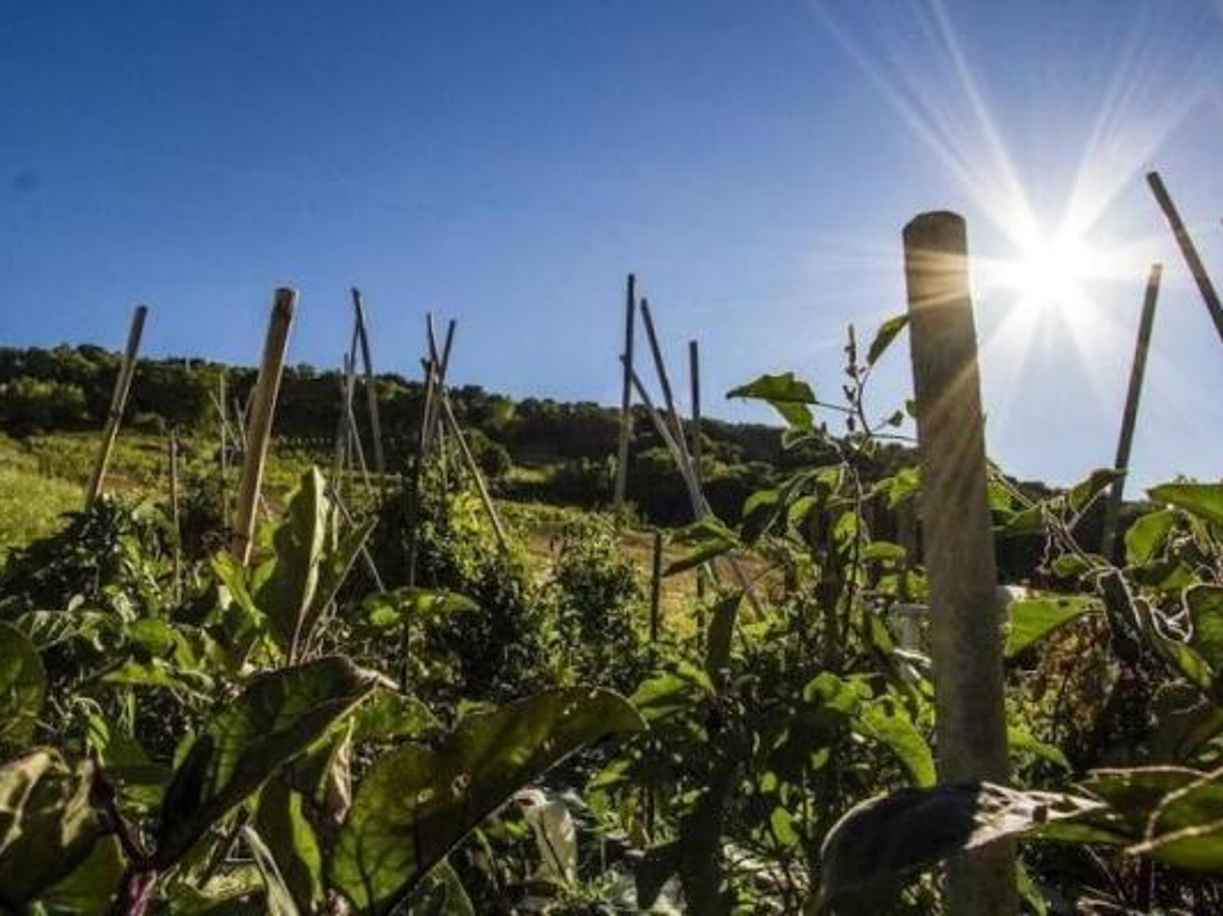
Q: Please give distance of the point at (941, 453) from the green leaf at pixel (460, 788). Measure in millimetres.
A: ~614 mm
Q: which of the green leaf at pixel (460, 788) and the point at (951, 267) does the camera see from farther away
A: the point at (951, 267)
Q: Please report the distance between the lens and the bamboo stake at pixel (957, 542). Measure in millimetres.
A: ~1108 mm
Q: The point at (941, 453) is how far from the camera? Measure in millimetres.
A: ~1108 mm
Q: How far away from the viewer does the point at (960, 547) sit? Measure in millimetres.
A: ~1107 mm
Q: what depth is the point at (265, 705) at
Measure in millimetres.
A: ~629 mm
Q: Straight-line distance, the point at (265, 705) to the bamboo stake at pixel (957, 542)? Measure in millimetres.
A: ~663 mm
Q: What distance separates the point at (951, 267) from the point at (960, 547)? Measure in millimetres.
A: ~223 mm
